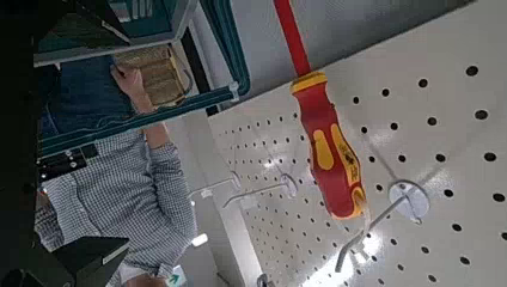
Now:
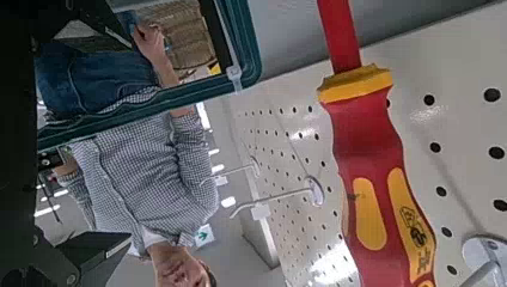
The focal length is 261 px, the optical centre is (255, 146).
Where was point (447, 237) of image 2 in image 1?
[379, 190]
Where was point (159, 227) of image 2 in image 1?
[138, 260]
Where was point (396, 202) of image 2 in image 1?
[336, 141]
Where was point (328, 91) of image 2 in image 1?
[295, 85]
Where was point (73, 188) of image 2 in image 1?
[41, 226]
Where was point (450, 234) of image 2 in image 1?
[381, 188]
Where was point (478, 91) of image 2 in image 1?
[379, 91]
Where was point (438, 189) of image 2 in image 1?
[370, 158]
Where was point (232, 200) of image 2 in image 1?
[204, 238]
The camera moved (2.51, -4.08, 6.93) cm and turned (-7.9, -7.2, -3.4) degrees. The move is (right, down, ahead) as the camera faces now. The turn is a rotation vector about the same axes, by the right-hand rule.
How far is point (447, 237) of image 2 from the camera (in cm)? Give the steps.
In image 1: (379, 190)
Lens distortion: small
Without the rotation = (379, 190) rotated by (7.9, 7.2, 3.4) degrees = (418, 164)
Disparity in y = 164 − 237 = -73 px
Pixels from centre = 164 − 146 = 18 px
Depth = (focal length × move down − pixels from centre × move ahead) ÷ disparity = (261 × (-4.08) − 18 × 6.93) ÷ (-73) = (-1064.88 − 124.74) ÷ (-73) = -1189.62 ÷ (-73) = 16.3 cm
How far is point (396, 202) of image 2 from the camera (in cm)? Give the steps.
In image 1: (336, 141)
Lens distortion: small
Without the rotation = (336, 141) rotated by (7.9, 7.2, 3.4) degrees = (376, 110)
Disparity in y = 110 − 202 = -92 px
Pixels from centre = 110 − 146 = -36 px
Depth = (focal length × move down − pixels from centre × move ahead) ÷ disparity = (261 × (-4.08) − (-36) × 6.93) ÷ (-92) = (-1064.88 − (-249.48)) ÷ (-92) = -815.4 ÷ (-92) = 8.9 cm
